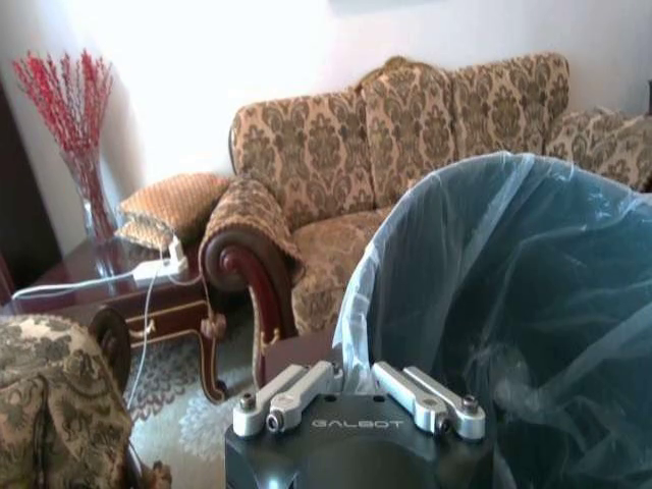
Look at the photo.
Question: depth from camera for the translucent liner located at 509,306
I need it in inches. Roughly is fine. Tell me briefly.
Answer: The translucent liner located at 509,306 sits 12 in from the camera.

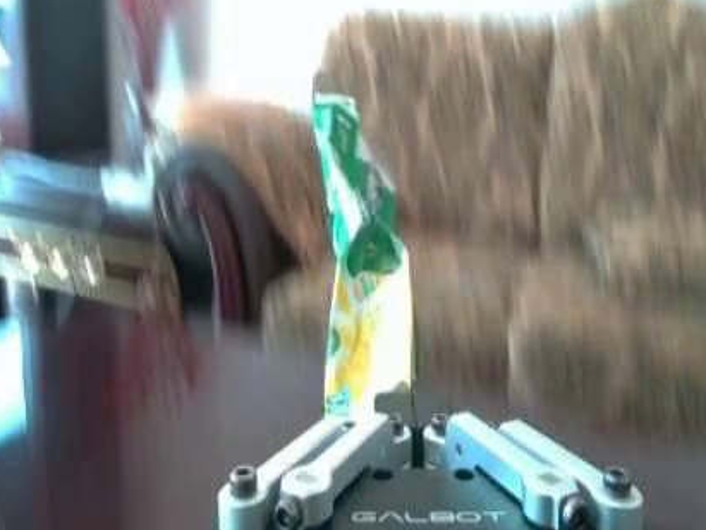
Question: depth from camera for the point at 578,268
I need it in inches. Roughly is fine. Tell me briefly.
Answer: The point at 578,268 sits 54 in from the camera.

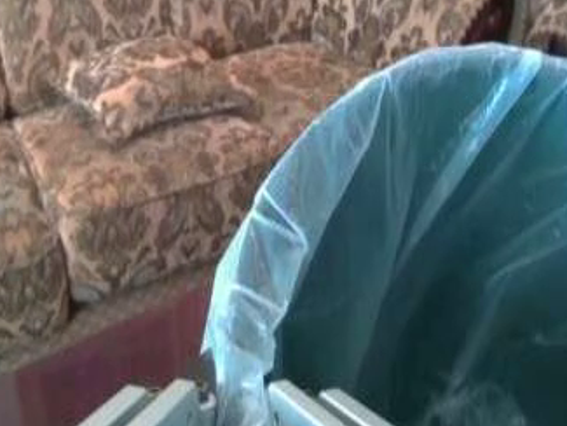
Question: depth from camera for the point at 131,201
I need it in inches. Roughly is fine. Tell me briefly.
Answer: The point at 131,201 sits 47 in from the camera.

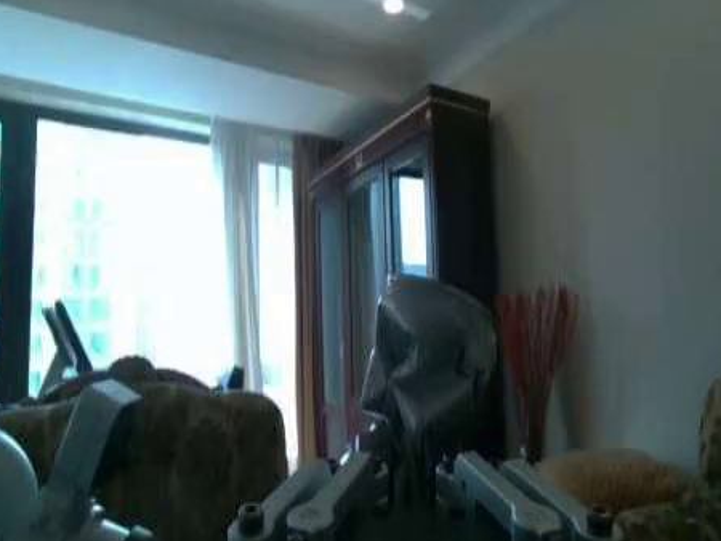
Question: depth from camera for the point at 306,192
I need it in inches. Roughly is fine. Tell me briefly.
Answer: The point at 306,192 sits 161 in from the camera.

